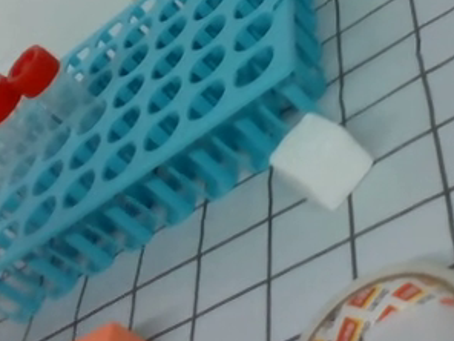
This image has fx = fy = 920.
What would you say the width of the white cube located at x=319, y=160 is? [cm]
3.7 centimetres
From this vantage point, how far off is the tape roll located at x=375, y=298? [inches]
13.6 inches
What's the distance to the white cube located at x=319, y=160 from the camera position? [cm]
39.9 centimetres
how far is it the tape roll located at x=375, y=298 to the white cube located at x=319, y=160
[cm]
7.5 centimetres
